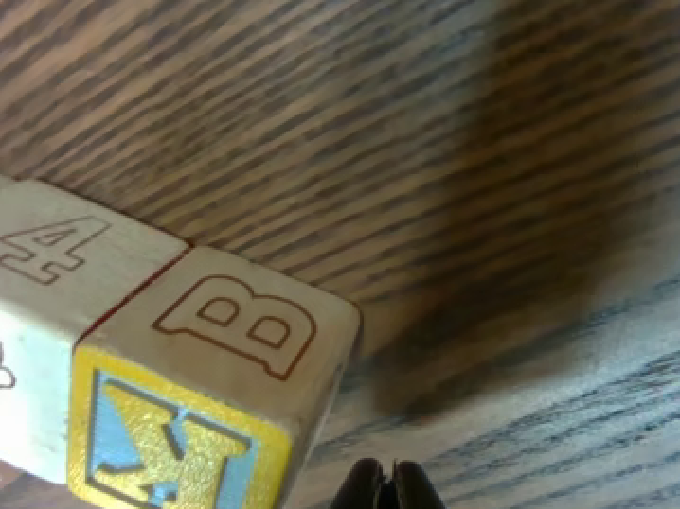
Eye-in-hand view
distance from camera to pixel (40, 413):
9 cm
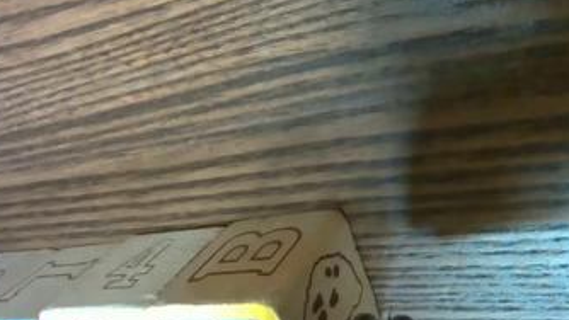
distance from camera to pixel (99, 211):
15 cm
